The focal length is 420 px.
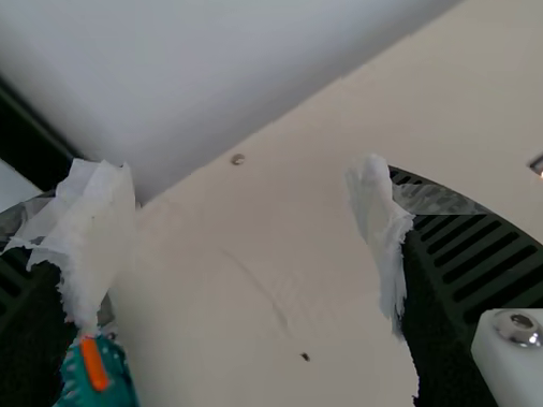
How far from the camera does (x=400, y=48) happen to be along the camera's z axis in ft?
1.424

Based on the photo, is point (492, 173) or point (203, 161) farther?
point (203, 161)

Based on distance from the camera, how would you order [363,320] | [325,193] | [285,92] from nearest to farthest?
[363,320] < [325,193] < [285,92]

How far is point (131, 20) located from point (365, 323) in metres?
0.314

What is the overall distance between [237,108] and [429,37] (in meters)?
0.220

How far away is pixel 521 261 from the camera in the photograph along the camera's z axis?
3.32 inches

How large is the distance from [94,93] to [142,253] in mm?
155

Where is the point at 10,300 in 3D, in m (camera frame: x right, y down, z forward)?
(-0.050, 0.018, 0.081)

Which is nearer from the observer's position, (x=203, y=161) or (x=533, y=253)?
(x=533, y=253)

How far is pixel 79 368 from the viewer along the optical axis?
28.9cm

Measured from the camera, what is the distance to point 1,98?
318 millimetres

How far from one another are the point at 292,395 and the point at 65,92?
0.315 m

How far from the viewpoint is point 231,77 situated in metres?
0.438

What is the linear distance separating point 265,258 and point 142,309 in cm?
11.6

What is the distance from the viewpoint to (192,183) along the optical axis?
421 millimetres

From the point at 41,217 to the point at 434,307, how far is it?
0.296 feet

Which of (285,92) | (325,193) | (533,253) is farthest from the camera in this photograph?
(285,92)

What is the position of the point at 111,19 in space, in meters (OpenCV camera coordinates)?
(-0.137, -0.157, 0.347)

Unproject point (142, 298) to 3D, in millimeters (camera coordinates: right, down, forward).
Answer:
(-113, 82, 371)

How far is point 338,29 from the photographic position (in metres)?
0.460

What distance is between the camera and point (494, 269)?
83mm

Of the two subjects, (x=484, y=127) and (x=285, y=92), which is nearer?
(x=484, y=127)

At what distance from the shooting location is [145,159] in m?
0.454
